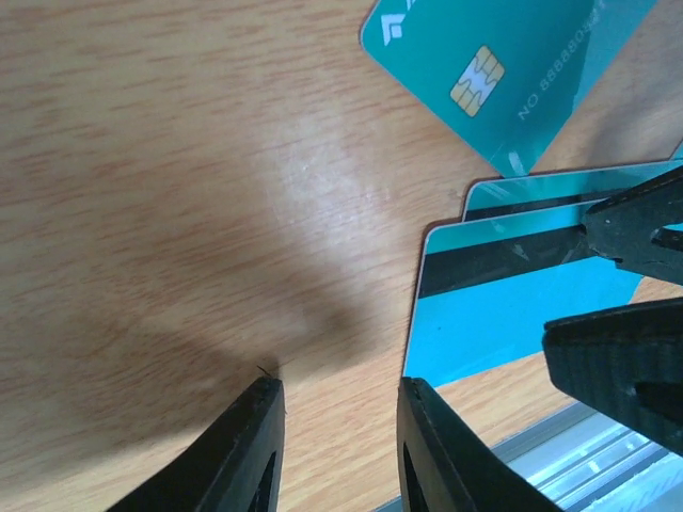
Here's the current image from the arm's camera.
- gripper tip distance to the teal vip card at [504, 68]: 0.08 m
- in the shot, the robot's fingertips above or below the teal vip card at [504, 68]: below
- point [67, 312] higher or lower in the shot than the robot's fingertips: higher
